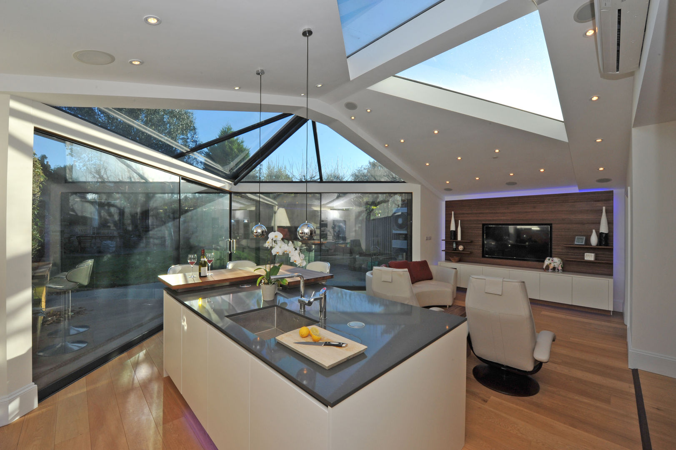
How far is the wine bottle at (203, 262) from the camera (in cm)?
295.3
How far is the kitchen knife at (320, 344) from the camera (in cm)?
142.6
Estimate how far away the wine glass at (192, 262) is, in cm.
294.7
